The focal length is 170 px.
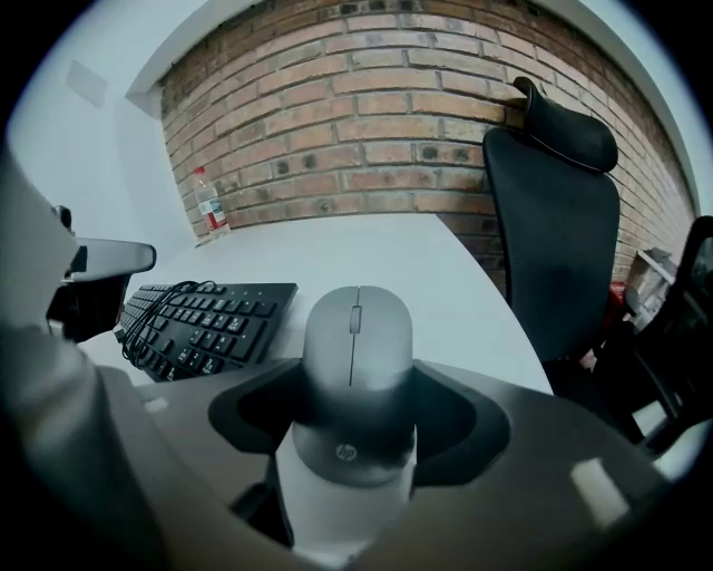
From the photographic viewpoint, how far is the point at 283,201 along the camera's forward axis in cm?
43.2

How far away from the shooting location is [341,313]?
8.9 cm

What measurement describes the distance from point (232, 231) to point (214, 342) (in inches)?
21.53

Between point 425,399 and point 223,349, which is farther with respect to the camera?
point 223,349

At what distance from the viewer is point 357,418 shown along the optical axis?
0.213 ft

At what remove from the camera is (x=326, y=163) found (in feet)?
1.187

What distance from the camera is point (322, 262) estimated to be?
24.5cm

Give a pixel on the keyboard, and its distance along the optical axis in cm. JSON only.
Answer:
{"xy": [205, 317], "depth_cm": 12.8}

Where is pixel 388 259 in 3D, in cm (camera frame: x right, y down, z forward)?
(4.5, -3.2, 23.5)

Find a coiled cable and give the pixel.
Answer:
(137,330)

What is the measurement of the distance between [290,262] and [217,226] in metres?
0.373

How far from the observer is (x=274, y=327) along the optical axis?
12.1 centimetres

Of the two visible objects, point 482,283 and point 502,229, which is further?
point 502,229

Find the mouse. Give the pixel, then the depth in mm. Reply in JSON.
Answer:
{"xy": [354, 334], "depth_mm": 82}

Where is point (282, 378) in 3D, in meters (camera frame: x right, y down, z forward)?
(-0.032, 0.042, 0.065)

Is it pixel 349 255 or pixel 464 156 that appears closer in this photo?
pixel 349 255

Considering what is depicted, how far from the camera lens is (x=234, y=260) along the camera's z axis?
0.294 m

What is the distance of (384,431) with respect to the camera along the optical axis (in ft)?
0.212

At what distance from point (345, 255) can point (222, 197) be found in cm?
52.2

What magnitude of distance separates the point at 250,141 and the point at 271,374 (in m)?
0.560
